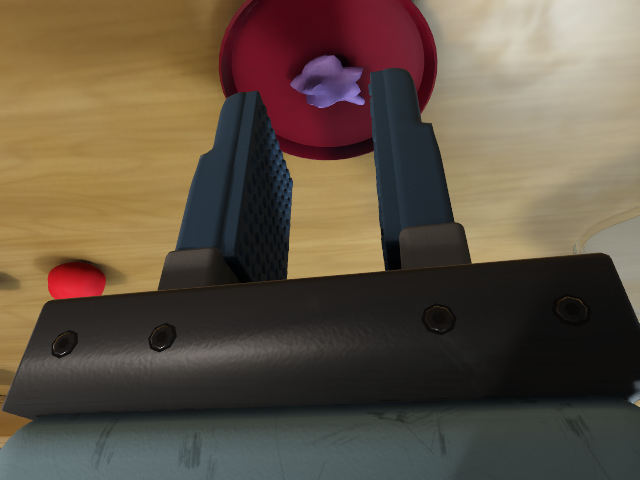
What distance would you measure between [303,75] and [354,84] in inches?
0.68

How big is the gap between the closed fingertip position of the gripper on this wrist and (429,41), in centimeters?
4.4

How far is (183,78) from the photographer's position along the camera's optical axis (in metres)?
0.153

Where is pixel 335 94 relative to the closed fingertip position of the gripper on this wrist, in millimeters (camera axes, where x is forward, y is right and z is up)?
(16, 3, 17)

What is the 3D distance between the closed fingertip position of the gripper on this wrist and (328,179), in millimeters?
67

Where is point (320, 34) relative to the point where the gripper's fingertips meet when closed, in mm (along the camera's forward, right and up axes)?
(8, -2, 33)

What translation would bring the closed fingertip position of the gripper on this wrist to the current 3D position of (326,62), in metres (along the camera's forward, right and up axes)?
(0.010, 0.000, 0.025)

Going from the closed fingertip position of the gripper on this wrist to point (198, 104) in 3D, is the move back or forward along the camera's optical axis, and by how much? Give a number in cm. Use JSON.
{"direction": "forward", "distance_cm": 3.4}

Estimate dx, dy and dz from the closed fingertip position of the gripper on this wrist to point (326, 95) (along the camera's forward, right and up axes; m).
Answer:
(0.017, 0.000, 0.017)

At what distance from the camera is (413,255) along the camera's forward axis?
75 millimetres

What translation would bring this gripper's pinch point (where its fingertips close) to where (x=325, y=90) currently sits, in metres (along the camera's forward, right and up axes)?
(0.015, 0.000, 0.018)

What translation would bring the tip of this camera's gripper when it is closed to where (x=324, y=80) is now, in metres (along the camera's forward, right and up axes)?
(0.012, 0.000, 0.020)

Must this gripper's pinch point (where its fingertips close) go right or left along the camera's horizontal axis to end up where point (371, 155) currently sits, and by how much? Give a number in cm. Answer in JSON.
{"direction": "right", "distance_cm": 2.0}

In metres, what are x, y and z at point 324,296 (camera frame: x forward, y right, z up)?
(0.068, 0.001, -0.009)

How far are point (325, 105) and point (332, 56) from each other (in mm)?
16

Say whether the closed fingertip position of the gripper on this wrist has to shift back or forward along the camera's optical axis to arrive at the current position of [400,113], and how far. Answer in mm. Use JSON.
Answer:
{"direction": "back", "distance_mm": 30}

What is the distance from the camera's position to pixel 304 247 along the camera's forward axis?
0.790ft

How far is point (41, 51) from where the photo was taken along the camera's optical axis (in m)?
0.145

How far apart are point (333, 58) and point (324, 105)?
16 millimetres

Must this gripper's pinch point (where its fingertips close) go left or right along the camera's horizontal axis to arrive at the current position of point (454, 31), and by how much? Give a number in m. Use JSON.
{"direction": "right", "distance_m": 0.041}
